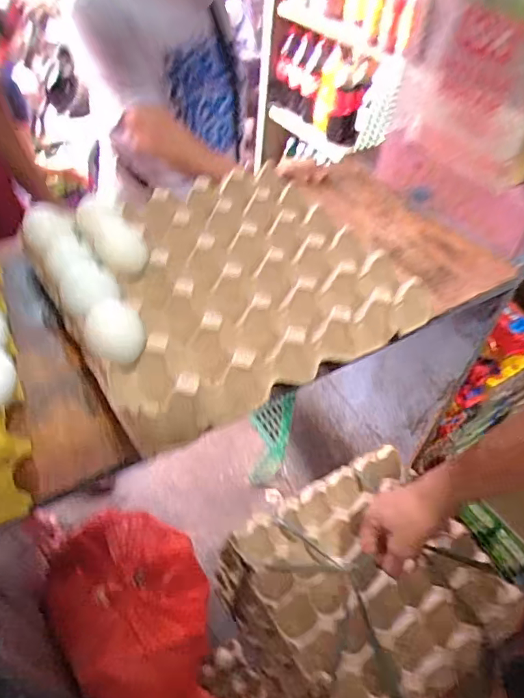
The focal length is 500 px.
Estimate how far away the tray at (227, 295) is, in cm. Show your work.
Opposite edges: (122, 427), (417, 277)
Actual span ≈ 30.6 cm
Span in the image = √((417 − 122)² + (427 − 277)²) = 331 px
Depth = focal length × actual span / span in the image = 500 × 30.6 / 331 = 46.2 cm
